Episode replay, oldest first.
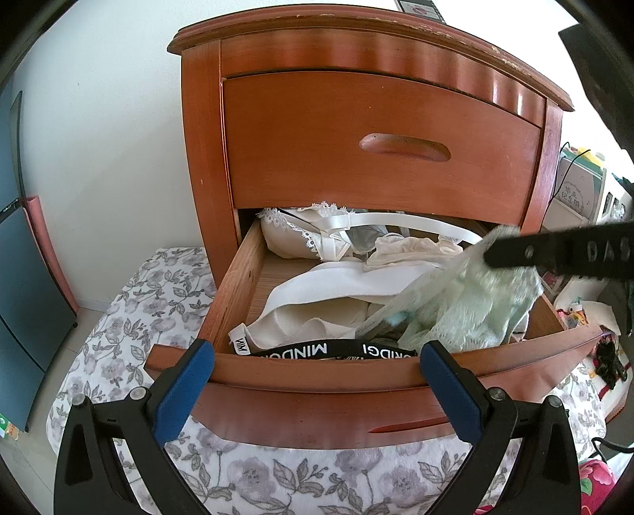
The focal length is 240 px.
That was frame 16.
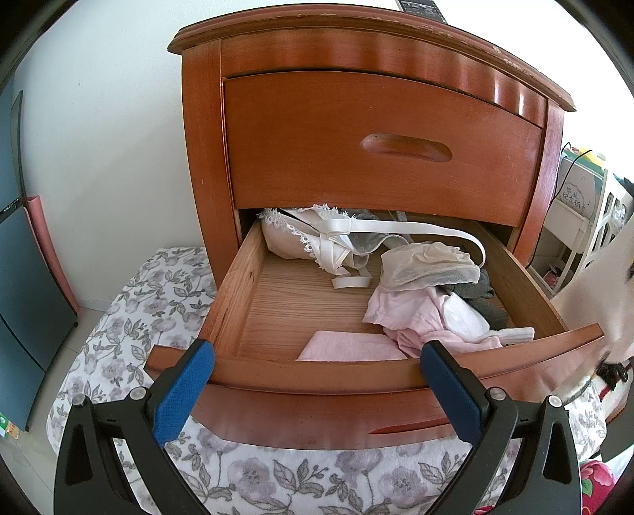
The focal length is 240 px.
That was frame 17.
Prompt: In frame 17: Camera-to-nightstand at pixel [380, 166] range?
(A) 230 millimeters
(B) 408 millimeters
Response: (A)

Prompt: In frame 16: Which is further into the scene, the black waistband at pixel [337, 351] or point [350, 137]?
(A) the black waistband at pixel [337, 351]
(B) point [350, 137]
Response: (B)

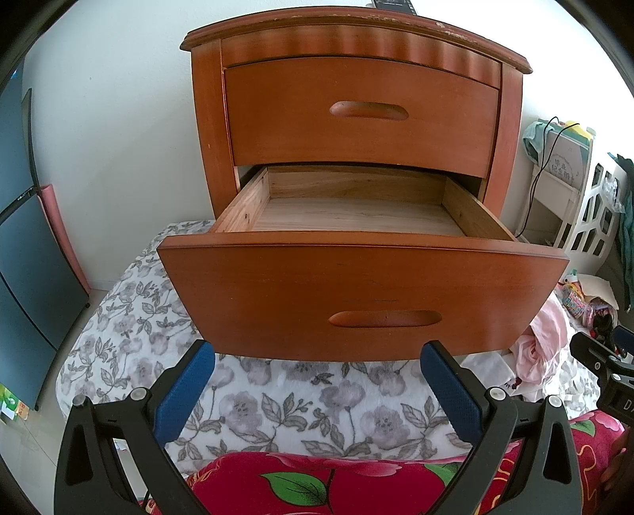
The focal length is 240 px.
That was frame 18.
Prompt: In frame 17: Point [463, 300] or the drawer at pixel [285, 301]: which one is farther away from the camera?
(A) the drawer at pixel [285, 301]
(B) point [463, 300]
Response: (A)

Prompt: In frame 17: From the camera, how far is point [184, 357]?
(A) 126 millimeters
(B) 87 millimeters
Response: (B)

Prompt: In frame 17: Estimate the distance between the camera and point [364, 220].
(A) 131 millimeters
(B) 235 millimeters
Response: (B)

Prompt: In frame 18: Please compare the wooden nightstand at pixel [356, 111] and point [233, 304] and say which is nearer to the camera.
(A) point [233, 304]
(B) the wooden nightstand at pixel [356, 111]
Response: (A)

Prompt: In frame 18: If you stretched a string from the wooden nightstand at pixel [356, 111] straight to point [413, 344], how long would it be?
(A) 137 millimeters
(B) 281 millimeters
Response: (B)

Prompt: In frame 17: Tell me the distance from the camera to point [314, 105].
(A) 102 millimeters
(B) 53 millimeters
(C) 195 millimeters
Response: (C)

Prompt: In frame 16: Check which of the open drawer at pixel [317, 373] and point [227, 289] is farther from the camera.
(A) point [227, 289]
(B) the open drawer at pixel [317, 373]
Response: (A)

